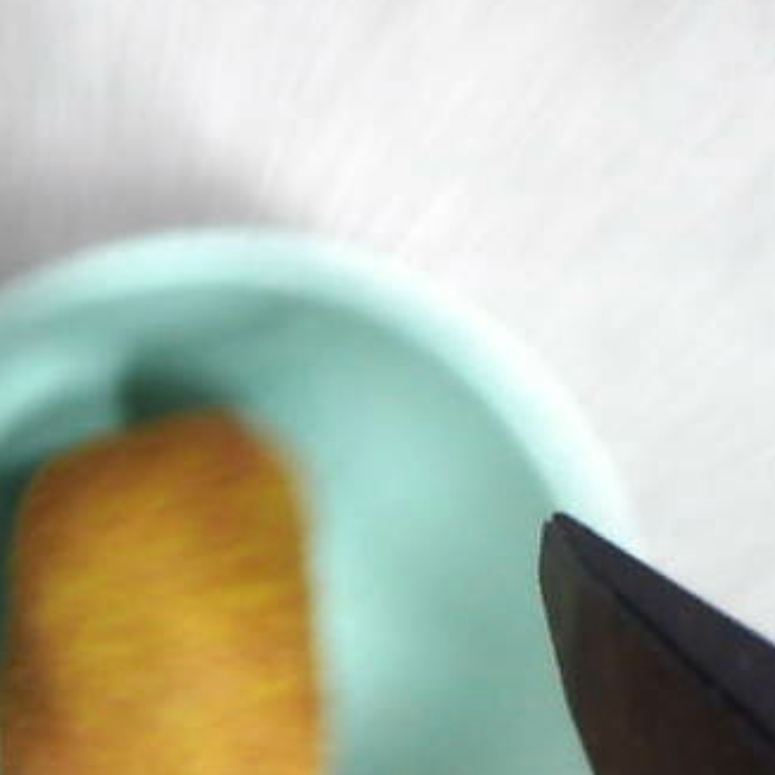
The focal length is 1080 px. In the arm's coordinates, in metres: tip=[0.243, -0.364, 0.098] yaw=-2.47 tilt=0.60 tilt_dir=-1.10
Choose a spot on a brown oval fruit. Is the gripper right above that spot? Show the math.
Brown oval fruit: pixel (165, 635)
Where the gripper would land: (214, 549)
Gap right in the picture: about -0.007 m
Gap up in the picture: about -0.012 m
Picture right, in the arm's axes = (cos(yaw), sin(yaw)) = (cos(-2.47), sin(-2.47)) = (-0.783, -0.622)
Picture up, in the arm's axes = (-sin(yaw), cos(yaw)) = (0.622, -0.783)
Move = gap right * picture right + gap up * picture up = -0.007 * (-0.783, -0.622) + (-0.012) * (0.622, -0.783) = (-0.002, 0.014) m
New position = tip + move = (0.243, -0.364) + (-0.002, 0.014) = (0.241, -0.350) m
Length of the move = sqrt((-0.002)^2 + 0.014^2) = 0.014 m
Lined up (within 0.02 m)? 0.014 < 0.02, so yes
